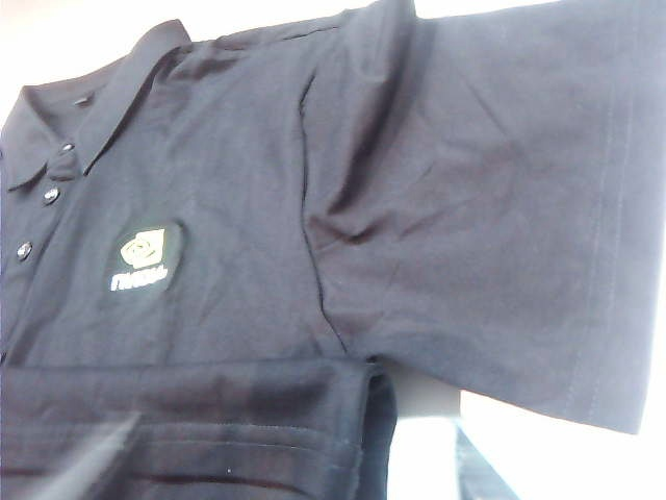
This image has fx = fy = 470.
How much more forward travel do the fingers need to be level with the T-shirt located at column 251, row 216? In centimeters, please. Tell me briefly. 14.5 cm more.
what sideways move puts the gripper in line with the collar? In centimeters, please. Tell me briefly. From here, 23.6 cm left.
Measure the sideways offset of the T-shirt from the jaws. In centimeters, please. Tell me briefly. Roughly 3.8 cm left.
The collar — how far ahead of the fingertips along the approach axis? In centimeters, please. Tell me briefly. Approximately 28.9 cm.
